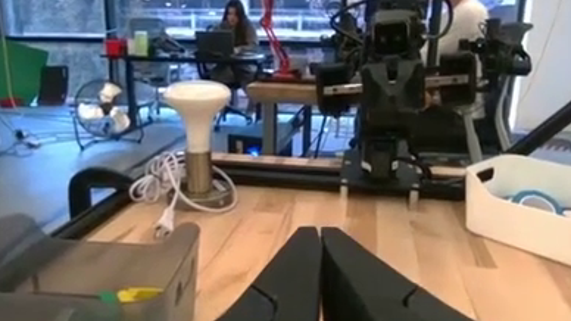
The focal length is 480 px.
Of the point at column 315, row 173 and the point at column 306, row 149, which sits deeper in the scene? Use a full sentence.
For the point at column 315, row 173 versus the point at column 306, row 149, the deeper object is the point at column 306, row 149.
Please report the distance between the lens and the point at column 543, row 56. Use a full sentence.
The point at column 543, row 56 has a depth from the camera of 178 inches.
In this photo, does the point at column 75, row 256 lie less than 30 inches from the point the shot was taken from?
Yep
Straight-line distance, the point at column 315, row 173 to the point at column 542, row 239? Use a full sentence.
As the crow flies, the point at column 315, row 173 to the point at column 542, row 239 is 15 inches.
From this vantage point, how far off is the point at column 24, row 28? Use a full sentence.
The camera is separated from the point at column 24, row 28 by 219 inches.
